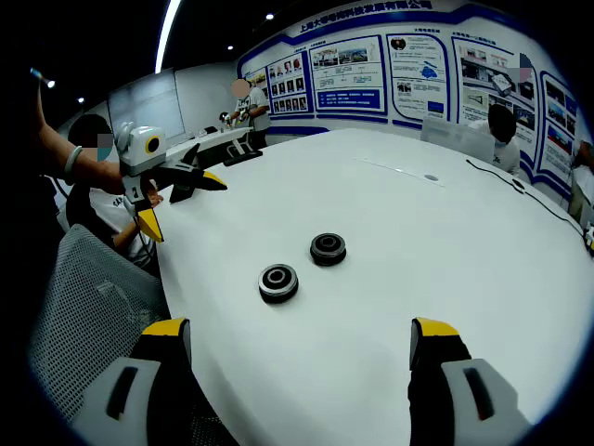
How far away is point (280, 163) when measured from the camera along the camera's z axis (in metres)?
0.597

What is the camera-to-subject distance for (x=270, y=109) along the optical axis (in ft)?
10.205

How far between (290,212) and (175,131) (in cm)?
411.8

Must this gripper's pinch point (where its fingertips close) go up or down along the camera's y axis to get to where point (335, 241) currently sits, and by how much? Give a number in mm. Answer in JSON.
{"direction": "up", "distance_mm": 48}

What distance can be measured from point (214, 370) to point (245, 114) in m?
2.339

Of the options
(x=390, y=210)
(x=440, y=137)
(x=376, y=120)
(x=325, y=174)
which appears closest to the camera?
(x=390, y=210)

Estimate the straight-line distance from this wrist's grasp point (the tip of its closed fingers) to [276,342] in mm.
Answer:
59

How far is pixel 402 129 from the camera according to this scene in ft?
5.809

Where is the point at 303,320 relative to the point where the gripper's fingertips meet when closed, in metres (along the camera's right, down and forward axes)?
(-0.001, 0.025, 0.050)

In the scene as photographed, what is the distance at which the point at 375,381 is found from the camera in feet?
0.382

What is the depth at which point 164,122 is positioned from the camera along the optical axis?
2.755m

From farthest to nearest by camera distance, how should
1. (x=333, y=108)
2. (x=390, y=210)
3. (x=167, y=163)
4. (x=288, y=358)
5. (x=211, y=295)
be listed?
(x=333, y=108) > (x=390, y=210) > (x=167, y=163) > (x=211, y=295) > (x=288, y=358)

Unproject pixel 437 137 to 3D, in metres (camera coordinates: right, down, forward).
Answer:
(0.716, -0.480, 0.764)

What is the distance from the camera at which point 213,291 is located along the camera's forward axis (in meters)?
0.213

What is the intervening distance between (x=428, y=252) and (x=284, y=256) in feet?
0.640

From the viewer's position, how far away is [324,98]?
225.9 centimetres

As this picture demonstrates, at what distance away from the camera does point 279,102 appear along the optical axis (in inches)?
112.79

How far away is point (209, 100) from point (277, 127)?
1.720m

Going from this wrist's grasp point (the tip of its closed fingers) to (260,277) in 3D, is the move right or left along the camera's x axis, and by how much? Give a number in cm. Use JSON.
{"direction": "left", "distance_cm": 4.7}

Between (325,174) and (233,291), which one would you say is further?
(325,174)

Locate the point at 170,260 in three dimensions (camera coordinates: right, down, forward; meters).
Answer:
(-0.209, 0.049, 0.263)

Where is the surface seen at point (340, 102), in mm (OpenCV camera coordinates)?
(508, -1642, 2129)

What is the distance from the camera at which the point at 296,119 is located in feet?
9.245

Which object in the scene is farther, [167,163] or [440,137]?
[440,137]

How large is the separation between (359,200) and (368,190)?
47 millimetres

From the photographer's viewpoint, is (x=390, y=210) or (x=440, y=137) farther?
(x=440, y=137)
